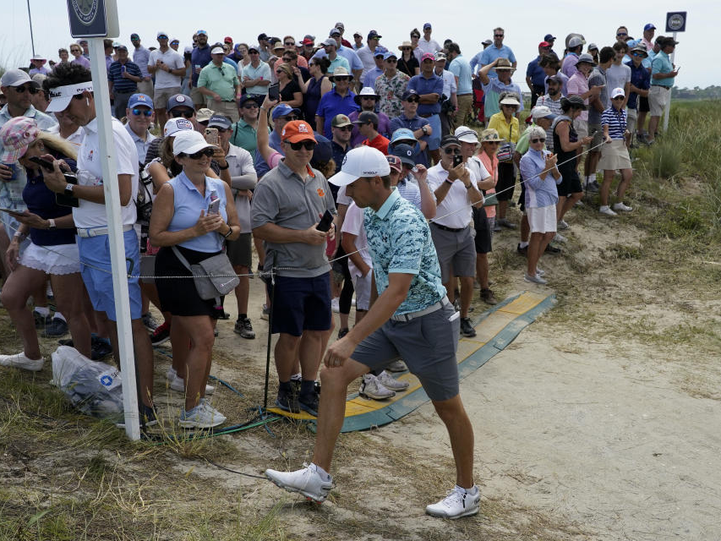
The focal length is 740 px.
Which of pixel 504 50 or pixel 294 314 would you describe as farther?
pixel 504 50

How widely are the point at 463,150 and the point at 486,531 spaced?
14.0 feet

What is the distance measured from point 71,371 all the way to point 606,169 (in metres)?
8.79

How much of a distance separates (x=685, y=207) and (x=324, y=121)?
592 cm

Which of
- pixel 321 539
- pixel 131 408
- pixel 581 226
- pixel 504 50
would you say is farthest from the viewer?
pixel 504 50

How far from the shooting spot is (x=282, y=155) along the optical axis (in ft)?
24.8

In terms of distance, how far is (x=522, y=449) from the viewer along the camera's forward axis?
554 cm

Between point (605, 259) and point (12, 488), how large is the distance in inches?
338

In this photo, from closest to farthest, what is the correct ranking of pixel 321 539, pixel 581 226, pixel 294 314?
pixel 321 539 → pixel 294 314 → pixel 581 226

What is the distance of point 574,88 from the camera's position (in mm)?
11470

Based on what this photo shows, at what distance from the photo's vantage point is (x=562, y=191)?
10172mm

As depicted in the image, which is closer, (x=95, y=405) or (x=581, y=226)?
(x=95, y=405)

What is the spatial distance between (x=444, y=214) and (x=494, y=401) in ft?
6.01

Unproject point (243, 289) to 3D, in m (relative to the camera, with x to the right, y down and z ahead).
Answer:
(-1.15, 0.19, 7.23)

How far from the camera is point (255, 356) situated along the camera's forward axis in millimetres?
7020

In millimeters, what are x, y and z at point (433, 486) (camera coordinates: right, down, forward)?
(459, 1364, 4688)

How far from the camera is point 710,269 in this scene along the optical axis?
1000cm

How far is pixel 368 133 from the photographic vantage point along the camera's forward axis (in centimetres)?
797

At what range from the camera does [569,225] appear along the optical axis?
11.0 meters

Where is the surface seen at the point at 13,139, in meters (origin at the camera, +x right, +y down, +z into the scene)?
(-2.34, -0.89, 4.96)

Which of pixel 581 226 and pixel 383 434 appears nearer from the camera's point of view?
pixel 383 434

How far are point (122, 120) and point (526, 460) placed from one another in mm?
9915

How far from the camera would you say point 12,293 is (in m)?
5.38
